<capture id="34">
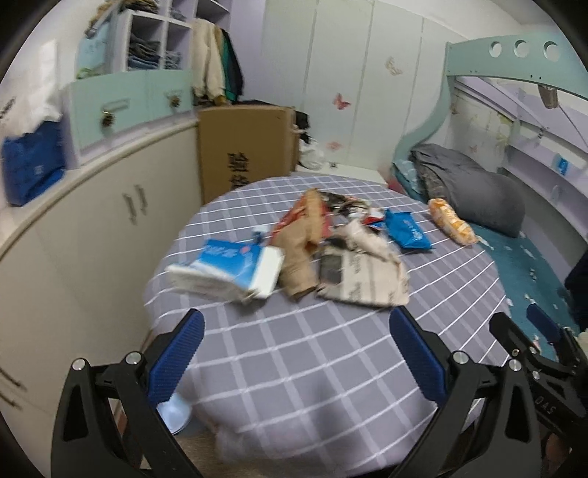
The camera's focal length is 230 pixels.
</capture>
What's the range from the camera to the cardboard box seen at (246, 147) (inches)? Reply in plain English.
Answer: I'd estimate 39.1 inches.
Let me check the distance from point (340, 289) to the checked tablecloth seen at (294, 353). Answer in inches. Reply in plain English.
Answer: Approximately 3.6 inches.
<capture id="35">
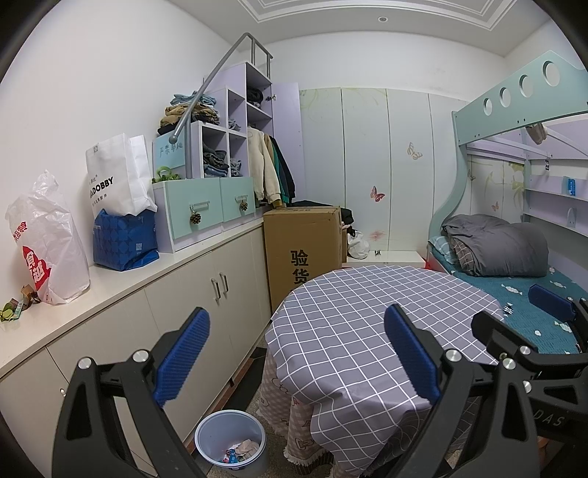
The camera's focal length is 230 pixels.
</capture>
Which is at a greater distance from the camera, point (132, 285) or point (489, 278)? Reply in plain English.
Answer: That would be point (489, 278).
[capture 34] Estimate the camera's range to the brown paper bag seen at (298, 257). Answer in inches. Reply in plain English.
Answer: About 9.4 inches.
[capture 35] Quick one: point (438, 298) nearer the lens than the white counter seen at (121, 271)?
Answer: yes
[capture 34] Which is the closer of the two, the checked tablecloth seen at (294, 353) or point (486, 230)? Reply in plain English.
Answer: I'd say the checked tablecloth seen at (294, 353).
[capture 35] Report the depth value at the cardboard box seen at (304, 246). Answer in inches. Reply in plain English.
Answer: Approximately 53.1 inches.
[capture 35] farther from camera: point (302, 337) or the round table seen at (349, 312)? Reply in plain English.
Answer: The round table seen at (349, 312) is more distant.
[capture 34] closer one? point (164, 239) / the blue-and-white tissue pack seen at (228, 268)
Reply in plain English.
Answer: The blue-and-white tissue pack seen at (228, 268).
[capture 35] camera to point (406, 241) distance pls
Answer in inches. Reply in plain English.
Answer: Its depth is about 73.3 inches.
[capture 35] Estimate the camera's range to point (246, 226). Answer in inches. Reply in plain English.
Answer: About 51.1 inches from the camera.
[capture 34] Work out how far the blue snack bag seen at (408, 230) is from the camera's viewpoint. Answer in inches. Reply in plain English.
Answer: Close to 13.4 inches.
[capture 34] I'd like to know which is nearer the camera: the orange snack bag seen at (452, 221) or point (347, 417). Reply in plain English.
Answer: Point (347, 417).
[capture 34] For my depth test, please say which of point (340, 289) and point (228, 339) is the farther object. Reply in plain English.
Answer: That would be point (340, 289).
